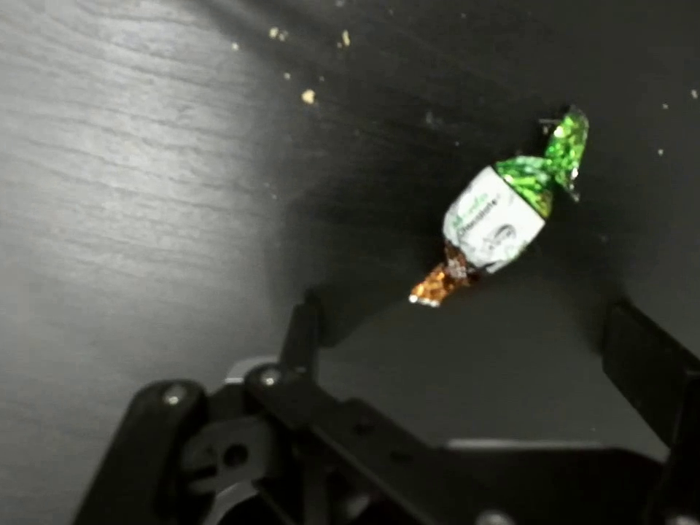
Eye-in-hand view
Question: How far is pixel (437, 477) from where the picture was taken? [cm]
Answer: The camera is 7.7 cm from pixel (437, 477).

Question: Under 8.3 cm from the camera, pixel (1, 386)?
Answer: no

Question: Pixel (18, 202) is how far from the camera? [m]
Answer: It's roughly 0.152 m from the lens.

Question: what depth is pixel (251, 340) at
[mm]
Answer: Roughly 168 mm from the viewpoint.

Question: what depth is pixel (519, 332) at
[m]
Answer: Close to 0.163 m.

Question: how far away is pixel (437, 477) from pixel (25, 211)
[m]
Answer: Estimated: 0.137 m.

